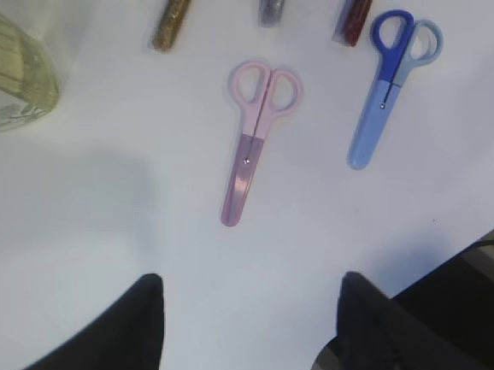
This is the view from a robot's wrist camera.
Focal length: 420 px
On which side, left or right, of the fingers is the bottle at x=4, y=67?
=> left
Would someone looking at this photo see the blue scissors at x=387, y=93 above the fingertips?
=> yes
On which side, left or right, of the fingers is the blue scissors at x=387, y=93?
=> right
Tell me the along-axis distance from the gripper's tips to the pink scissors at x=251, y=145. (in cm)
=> approx. 19.9 cm
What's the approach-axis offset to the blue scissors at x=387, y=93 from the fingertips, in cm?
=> approx. 22.0 cm
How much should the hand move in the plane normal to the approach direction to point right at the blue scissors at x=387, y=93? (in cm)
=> 10.4 cm right; 2.8 cm up
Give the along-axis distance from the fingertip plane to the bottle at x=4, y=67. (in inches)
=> approx. 4.8 in
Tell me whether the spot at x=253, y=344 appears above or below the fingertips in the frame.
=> below
